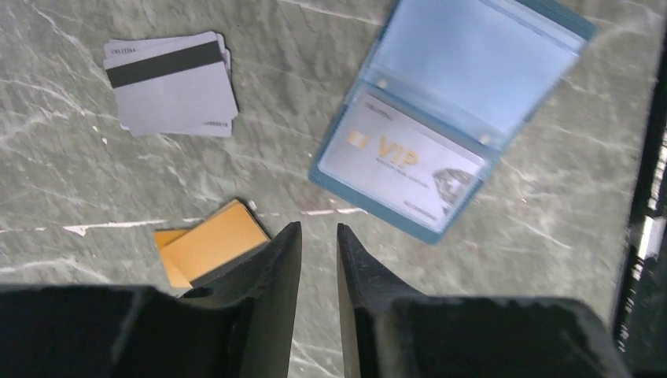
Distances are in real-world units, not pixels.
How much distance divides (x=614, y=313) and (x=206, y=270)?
12.30 inches

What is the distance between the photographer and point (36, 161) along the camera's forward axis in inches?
10.64

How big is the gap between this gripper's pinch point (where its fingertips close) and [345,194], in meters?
0.094

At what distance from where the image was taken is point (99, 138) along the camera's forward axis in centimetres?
25.5

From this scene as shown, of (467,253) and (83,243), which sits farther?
(83,243)

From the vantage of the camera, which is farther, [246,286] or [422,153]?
[422,153]

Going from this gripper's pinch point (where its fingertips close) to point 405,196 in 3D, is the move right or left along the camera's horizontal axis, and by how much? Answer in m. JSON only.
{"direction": "right", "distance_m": 0.055}

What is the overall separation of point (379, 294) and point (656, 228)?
247mm

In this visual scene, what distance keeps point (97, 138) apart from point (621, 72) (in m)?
0.350

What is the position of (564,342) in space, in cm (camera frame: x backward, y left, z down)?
(-3.1, -2.1, 1.4)

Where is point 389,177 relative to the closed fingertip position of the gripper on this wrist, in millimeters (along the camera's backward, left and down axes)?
(-74, -44, -26)

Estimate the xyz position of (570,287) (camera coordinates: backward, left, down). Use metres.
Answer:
(-0.244, -0.173, 0.070)

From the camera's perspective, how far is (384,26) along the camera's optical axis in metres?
0.199

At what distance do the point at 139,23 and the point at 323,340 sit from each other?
0.910 feet

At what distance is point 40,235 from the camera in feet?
0.975

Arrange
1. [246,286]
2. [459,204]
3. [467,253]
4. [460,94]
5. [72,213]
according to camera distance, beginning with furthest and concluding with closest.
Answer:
[72,213] > [467,253] > [459,204] > [460,94] > [246,286]

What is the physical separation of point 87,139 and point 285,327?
24.9 centimetres

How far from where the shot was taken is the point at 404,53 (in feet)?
0.633

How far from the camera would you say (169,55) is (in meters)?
0.221

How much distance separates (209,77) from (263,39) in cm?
4.4

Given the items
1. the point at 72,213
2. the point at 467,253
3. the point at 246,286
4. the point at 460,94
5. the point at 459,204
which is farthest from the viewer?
the point at 72,213

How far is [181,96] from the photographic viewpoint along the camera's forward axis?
23.0cm

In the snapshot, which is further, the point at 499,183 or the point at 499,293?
the point at 499,293

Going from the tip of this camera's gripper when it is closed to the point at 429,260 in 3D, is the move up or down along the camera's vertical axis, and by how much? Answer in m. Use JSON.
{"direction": "down", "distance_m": 0.034}

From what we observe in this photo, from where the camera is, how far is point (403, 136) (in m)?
0.212

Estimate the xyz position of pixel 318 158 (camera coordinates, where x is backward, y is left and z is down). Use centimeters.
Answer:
(-23.4, 1.0, -2.2)

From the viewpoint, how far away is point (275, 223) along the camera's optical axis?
0.850 feet
